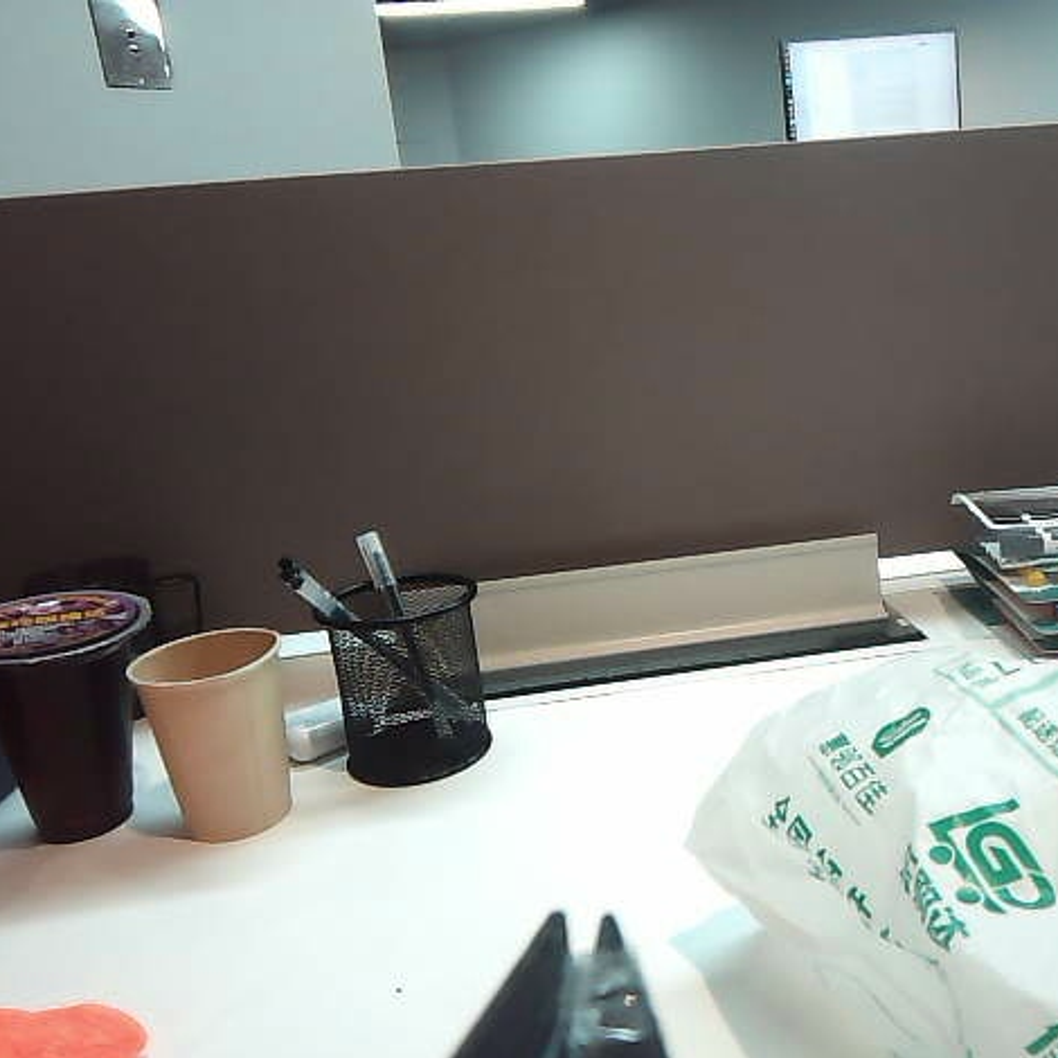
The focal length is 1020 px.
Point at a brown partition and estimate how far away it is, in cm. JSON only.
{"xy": [660, 383], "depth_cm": 75.6}
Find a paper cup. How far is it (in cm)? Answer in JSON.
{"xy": [214, 732], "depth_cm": 50.4}
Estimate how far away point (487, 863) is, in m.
0.487
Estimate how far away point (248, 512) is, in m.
0.734
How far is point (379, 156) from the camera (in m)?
2.338
